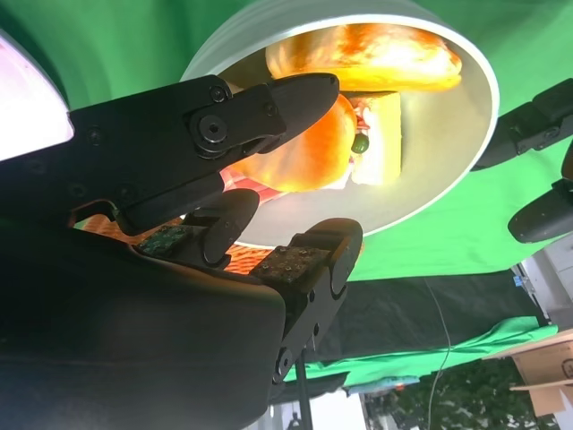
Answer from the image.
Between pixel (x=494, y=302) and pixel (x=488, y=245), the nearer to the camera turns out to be pixel (x=488, y=245).
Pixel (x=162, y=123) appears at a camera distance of 7.6 cm.
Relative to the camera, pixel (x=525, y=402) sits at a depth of 390.3 cm.
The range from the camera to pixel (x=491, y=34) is 25.6 cm.
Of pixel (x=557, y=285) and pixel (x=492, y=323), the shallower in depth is pixel (x=492, y=323).
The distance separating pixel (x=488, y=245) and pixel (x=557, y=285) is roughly 173.5 cm.
